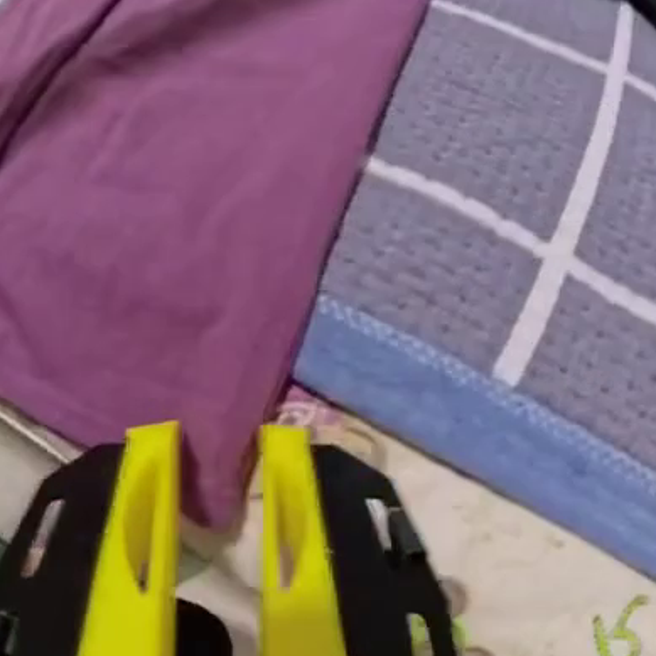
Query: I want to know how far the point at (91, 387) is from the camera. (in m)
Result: 0.193 meters.
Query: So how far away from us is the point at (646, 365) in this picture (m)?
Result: 0.183 meters.
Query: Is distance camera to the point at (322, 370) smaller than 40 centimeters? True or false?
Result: True.
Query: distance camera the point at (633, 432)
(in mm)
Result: 172 millimeters.
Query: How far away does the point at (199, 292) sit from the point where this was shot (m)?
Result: 0.200 meters.
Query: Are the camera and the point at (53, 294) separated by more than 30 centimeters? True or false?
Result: False.
